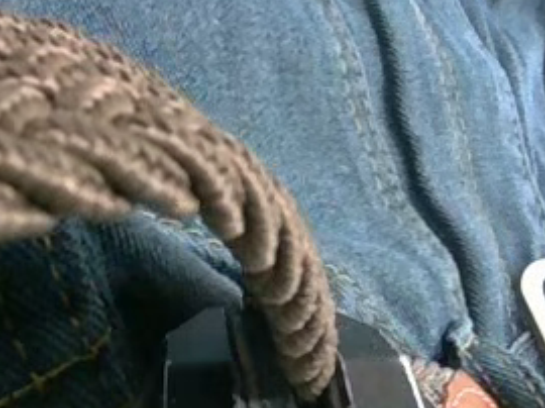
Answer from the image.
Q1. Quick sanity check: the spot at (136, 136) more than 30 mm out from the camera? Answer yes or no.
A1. Yes

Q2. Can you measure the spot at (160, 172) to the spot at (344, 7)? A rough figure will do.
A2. 133 mm

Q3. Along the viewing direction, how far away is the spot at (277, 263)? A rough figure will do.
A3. 65 mm

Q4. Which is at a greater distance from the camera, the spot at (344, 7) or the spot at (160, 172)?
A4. The spot at (344, 7)

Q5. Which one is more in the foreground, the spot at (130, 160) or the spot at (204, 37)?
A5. The spot at (130, 160)

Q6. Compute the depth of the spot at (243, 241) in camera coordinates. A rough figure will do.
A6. 64 mm

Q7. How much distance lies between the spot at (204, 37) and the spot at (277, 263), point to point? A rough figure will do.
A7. 86 mm

